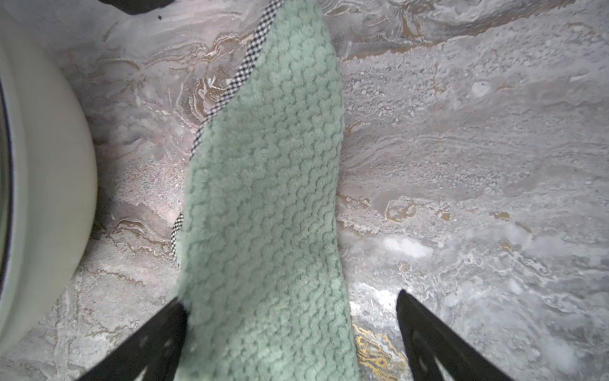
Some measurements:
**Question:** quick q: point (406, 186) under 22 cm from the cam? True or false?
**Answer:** True

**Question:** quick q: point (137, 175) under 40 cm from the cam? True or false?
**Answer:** True

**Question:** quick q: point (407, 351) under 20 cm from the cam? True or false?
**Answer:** True

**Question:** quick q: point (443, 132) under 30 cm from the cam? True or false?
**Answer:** True

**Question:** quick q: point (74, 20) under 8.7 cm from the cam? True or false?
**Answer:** False

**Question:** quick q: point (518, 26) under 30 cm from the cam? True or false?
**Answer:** True

